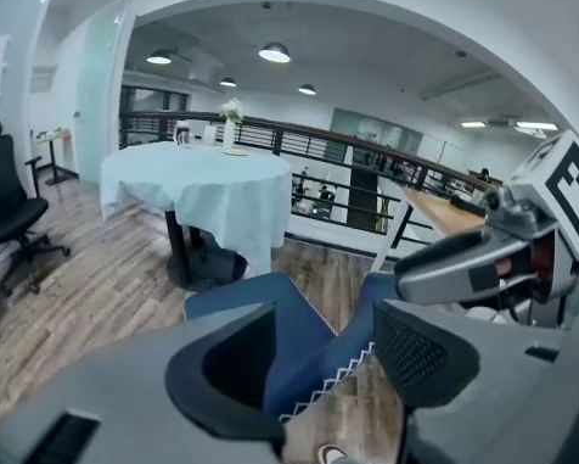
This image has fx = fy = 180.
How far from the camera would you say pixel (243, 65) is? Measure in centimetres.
about 460 centimetres
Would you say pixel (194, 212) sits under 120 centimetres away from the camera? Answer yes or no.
yes
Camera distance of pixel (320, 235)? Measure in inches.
about 66 inches
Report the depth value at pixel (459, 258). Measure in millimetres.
about 95 millimetres
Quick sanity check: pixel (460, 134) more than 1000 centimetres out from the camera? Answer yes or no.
no
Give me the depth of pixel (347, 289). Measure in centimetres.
about 125 centimetres
